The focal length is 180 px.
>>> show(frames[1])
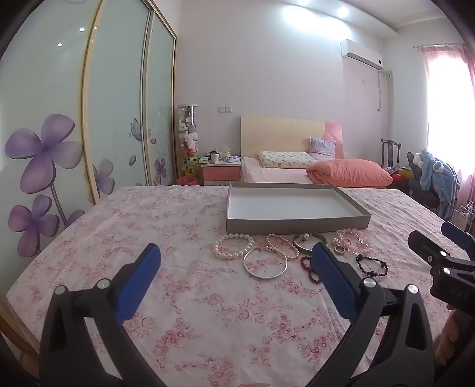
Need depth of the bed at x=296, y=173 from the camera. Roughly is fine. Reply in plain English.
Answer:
That's 6 feet.
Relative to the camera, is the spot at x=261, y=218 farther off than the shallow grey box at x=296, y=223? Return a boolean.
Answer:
True
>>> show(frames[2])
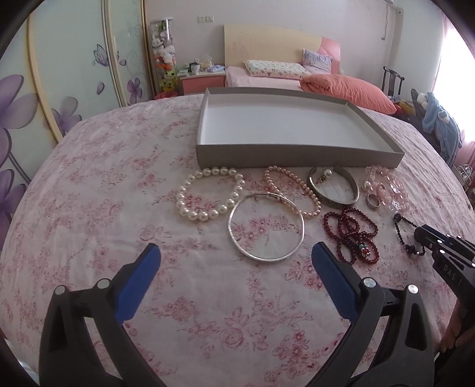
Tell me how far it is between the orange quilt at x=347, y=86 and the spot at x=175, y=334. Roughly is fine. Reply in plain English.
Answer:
Around 5 feet.
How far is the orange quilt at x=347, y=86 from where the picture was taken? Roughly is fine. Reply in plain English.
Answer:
Around 3 feet.
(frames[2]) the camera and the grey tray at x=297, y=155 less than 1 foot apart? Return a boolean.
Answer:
True
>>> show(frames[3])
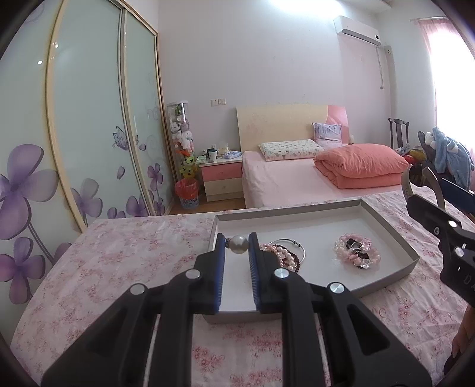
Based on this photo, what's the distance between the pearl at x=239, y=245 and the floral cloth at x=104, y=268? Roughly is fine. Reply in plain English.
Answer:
About 1 foot.
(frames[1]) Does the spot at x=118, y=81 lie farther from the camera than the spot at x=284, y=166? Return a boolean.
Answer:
False
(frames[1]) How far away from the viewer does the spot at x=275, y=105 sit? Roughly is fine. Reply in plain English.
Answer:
Approximately 7 feet.
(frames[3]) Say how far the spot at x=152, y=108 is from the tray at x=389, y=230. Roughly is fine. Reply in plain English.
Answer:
That's roughly 7 feet.
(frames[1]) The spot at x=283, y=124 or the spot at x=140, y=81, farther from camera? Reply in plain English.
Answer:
The spot at x=283, y=124 is further away.
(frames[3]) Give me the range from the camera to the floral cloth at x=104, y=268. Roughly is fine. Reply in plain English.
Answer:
Estimated at 1 foot.
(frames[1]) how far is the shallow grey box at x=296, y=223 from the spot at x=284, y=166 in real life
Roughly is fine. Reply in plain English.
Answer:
Estimated: 6 feet.
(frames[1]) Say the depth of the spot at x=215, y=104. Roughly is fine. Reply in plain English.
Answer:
Around 7 feet.
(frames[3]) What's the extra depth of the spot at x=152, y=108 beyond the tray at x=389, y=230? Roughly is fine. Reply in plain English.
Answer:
It's 5 feet farther away.
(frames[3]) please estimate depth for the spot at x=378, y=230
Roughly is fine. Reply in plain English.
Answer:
That's 1 foot.
